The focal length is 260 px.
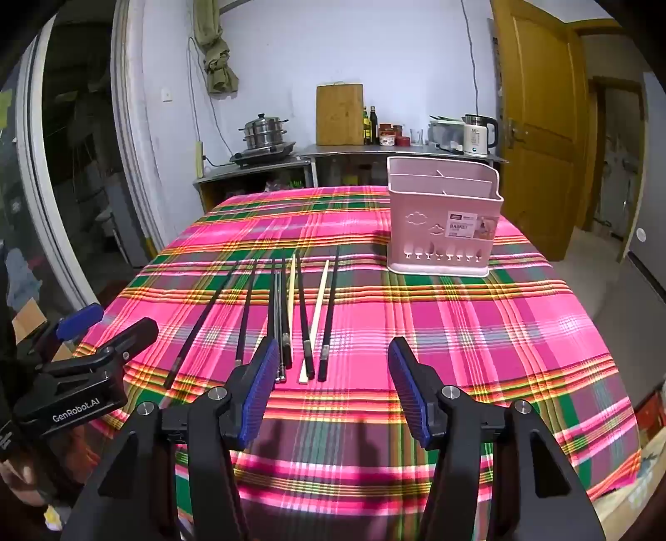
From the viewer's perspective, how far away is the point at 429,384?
0.253ft

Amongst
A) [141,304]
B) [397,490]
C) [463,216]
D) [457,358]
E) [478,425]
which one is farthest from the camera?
[141,304]

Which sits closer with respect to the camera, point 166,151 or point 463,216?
point 463,216

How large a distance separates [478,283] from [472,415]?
28.5cm

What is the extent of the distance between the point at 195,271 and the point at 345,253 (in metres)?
0.25

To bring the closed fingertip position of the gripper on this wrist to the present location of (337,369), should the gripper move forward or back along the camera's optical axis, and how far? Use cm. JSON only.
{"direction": "forward", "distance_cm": 9.4}

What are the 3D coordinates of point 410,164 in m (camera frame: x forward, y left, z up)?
(0.335, -0.114, 0.169)

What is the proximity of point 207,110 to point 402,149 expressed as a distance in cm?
129.9

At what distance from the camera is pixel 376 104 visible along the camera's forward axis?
4.614 ft

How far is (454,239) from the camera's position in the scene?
0.964 feet

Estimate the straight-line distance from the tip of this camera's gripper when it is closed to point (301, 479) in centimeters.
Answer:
11.1

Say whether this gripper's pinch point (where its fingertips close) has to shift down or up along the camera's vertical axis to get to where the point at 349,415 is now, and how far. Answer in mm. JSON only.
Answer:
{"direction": "down", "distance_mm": 72}

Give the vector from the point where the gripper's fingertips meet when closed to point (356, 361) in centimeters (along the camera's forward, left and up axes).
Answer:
(9.9, -2.2, -3.9)

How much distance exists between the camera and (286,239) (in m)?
0.45

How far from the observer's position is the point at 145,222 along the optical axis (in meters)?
1.20

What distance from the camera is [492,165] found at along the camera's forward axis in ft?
3.69

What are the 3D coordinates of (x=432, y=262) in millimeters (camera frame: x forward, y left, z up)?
(321, -133, 23)

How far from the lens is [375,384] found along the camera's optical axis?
0.676 feet

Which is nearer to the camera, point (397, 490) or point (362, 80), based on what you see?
point (397, 490)

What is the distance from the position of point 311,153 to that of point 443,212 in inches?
46.18

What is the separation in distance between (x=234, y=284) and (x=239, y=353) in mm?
131

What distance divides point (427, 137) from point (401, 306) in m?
1.67

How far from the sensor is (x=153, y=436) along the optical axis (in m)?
0.05

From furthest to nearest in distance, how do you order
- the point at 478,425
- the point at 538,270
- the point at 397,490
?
the point at 538,270 > the point at 397,490 > the point at 478,425

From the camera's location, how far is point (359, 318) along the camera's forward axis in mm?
274

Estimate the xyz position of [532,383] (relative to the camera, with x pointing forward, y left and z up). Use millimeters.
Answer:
(173, -191, -98)

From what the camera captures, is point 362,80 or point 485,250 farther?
point 362,80
